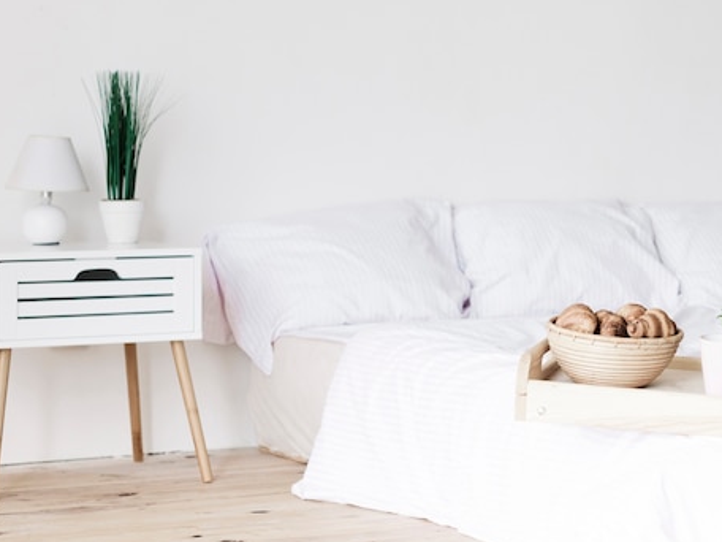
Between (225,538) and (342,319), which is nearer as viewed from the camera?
(225,538)

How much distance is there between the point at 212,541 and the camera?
277cm

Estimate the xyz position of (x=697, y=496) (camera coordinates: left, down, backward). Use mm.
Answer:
(-584, 392, -2386)

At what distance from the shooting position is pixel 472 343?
119 inches

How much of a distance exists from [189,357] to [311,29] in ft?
3.14

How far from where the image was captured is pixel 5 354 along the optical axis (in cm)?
319

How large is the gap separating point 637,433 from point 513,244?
139cm

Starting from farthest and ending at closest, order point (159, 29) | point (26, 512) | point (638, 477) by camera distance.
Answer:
1. point (159, 29)
2. point (26, 512)
3. point (638, 477)

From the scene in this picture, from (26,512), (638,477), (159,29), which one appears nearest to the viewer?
(638,477)

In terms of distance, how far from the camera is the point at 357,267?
3.60m

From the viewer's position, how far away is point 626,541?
236 centimetres

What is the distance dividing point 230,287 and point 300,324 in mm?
257

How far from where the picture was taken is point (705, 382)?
7.95ft

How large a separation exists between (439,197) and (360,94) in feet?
1.24

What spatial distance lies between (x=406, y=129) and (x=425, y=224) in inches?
11.4

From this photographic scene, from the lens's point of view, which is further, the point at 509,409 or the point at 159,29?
the point at 159,29

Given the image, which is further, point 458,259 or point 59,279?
point 458,259

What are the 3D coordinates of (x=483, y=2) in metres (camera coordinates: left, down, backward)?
(-0.36, -0.78, -4.05)

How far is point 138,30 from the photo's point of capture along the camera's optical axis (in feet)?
12.0

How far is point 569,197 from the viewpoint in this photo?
13.7ft

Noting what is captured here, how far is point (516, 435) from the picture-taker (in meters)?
2.70

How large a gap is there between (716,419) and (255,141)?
1.80 metres

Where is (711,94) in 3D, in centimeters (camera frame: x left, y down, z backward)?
(-111, -56, -438)
